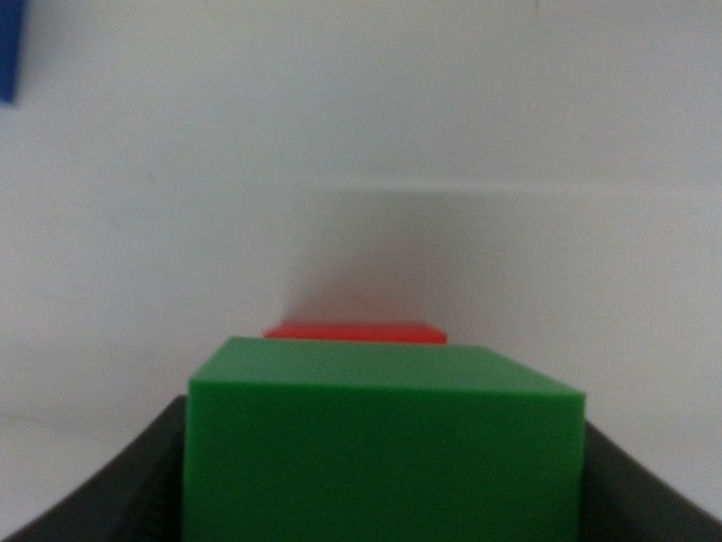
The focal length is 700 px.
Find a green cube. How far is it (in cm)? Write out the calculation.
Pixel: (362, 441)
Opposite edges: (187, 440), (583, 440)
Span in the image = 583 − 187 = 396 px
Real span ≈ 5.3 cm
Depth = focal length × real span / span in the image = 700 × 5.3 / 396 = 9.4 cm
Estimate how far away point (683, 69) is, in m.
0.24
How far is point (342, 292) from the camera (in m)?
0.23
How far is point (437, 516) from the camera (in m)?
0.09
